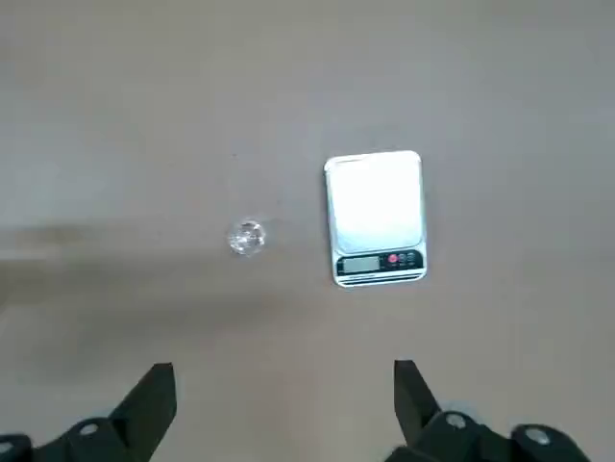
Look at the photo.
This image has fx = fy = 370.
Which direction and how far sideways to align the fingertips with the scale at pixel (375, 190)? (in inches)
Probably 4.2 in right.
wrist view, how much up or down to line the jaws with the scale? (in inches)
Shift 2.8 in up to line up.
find the forward offset of the scale from the fingertips along the approach axis
(in inches)
Looks like 16.4 in.
